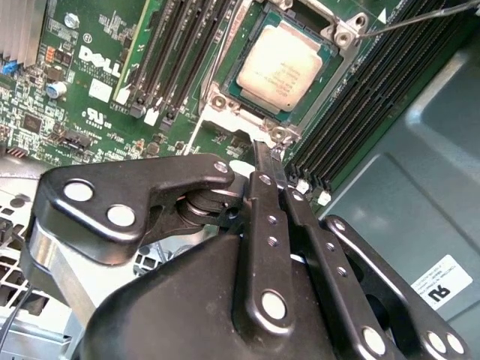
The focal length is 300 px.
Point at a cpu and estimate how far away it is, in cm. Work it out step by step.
Pixel: (280, 67)
Edge pixels: (261, 99), (301, 33)
Apparent size = sqrt((301 - 261)^2 + (99 - 33)^2) = 77 px
Real size ≈ 4.4 cm
Distance = focal length * real size / apparent size = 300 * 4.4 / 77 = 17.1 cm
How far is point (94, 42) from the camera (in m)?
0.179
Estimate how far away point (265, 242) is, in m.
0.080
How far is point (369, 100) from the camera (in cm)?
19.7
